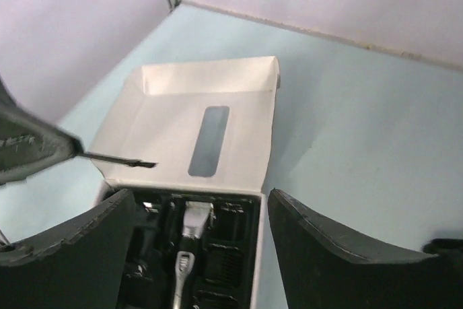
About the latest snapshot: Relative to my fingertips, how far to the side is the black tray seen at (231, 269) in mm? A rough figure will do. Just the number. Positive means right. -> 38
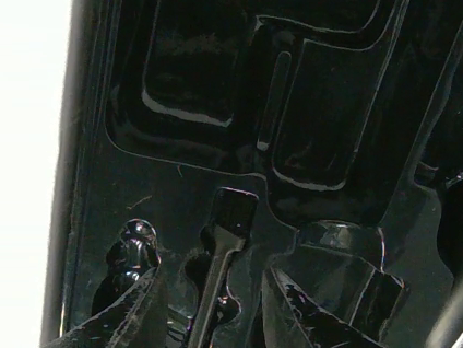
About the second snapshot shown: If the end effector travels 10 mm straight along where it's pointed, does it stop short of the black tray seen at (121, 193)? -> yes
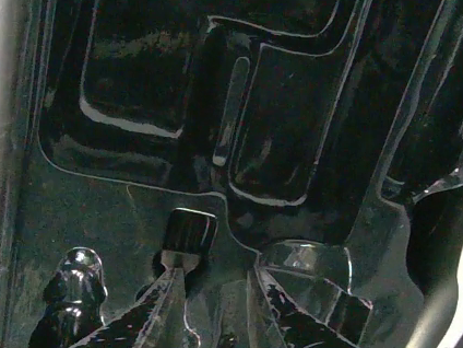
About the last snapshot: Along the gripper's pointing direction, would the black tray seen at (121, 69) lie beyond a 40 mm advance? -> yes
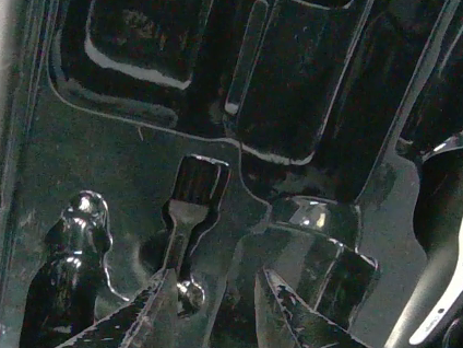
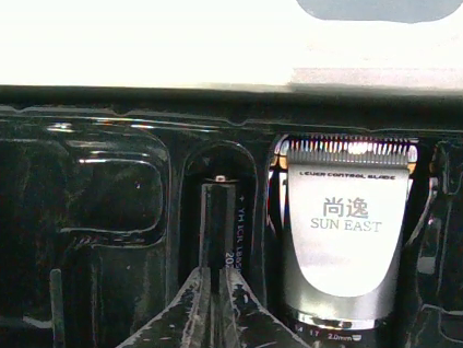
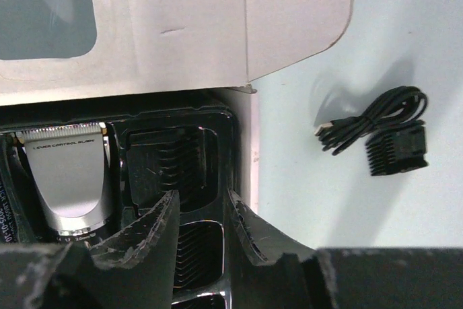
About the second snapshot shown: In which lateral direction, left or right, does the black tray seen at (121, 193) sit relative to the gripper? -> left
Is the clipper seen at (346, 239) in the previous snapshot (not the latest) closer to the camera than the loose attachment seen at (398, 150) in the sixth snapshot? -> yes
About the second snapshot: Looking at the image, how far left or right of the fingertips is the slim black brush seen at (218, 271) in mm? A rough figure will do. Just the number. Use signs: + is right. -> 1
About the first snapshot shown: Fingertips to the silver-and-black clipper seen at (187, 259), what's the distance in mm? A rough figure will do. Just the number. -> 270
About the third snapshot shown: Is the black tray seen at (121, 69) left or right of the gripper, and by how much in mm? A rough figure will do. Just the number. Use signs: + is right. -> -30
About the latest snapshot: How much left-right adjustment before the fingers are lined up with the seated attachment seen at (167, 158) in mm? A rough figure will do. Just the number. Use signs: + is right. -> -19
